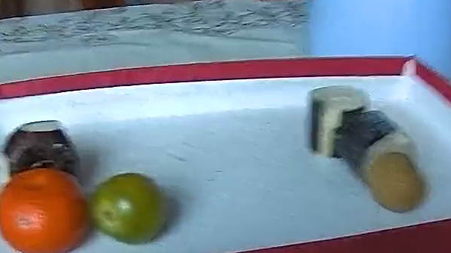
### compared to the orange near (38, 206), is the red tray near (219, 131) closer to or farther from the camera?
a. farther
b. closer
a.

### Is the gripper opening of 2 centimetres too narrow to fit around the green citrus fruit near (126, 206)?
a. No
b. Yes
b.

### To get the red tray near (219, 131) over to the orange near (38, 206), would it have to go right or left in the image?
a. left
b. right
a.

